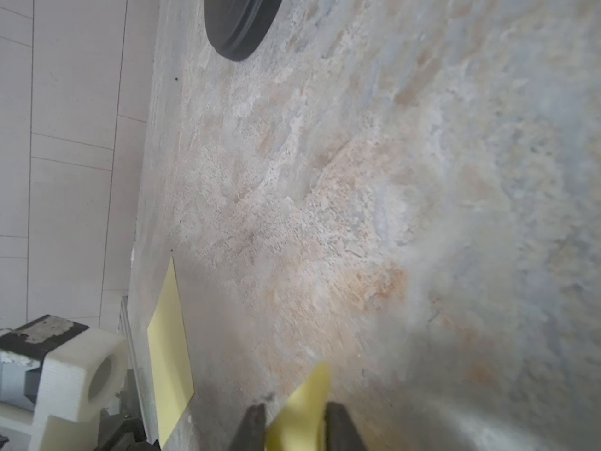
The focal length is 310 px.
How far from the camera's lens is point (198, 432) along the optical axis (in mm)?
242

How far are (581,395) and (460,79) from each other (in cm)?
8.0

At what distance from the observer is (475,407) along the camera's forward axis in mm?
81

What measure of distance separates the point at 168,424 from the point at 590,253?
36.6 cm

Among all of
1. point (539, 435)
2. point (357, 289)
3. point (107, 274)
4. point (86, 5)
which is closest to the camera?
point (539, 435)

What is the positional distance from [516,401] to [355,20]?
0.137m

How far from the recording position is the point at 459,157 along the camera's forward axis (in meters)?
0.093

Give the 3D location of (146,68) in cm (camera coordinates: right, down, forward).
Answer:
(-29.7, -28.0, 60.4)

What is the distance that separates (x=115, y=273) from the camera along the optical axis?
2.191ft

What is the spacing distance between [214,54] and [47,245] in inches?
21.57

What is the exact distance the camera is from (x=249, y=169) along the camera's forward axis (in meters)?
0.206

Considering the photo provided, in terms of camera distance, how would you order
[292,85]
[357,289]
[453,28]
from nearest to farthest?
[453,28] < [357,289] < [292,85]

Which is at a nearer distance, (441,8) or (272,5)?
(441,8)

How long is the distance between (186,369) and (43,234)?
19.90 inches

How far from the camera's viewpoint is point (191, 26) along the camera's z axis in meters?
0.354

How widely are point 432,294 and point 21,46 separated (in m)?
0.706

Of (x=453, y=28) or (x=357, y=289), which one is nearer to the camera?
(x=453, y=28)

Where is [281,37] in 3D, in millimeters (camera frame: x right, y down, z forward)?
(-11, -101, 185)

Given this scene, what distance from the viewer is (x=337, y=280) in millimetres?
129

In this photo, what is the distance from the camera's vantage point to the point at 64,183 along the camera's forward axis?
581 mm

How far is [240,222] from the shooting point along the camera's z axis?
21.1 cm

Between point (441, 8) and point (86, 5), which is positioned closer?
point (441, 8)

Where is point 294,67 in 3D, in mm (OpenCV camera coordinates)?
(-3, -79, 171)
